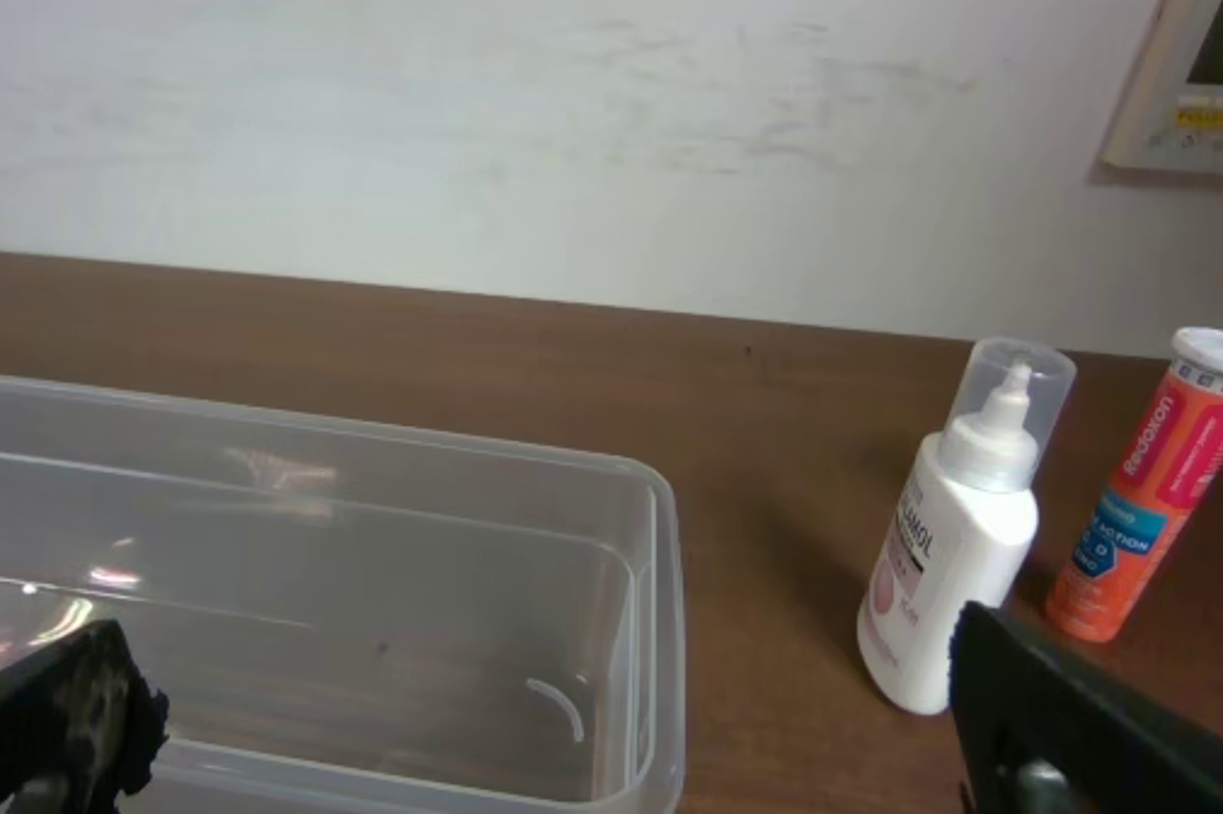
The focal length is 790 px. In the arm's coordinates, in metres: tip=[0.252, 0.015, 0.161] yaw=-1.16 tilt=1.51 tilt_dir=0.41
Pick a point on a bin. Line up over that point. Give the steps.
Bin: at (228, 597)
Where the gripper would land: below the image
Offset right in the image ≈ -0.108 m
Offset up in the image ≈ 0.172 m
Image right, in the arm's axes = (cos(yaw), sin(yaw)) = (cos(-1.16), sin(-1.16)) = (0.399, -0.917)
Image up, in the arm's axes = (-sin(yaw), cos(yaw)) = (0.917, 0.399)
Move = offset right × image right + offset up × image up = -0.108 × (0.399, -0.917) + 0.172 × (0.917, 0.399) = (0.115, 0.168) m
Target = tip + move = (0.252, 0.015) + (0.115, 0.168) = (0.367, 0.183) m
Length of the move = √(0.115² + 0.168²) = 0.204 m
Lined up before the move (within 0.02 m)? 0.204 ≥ 0.02, so no
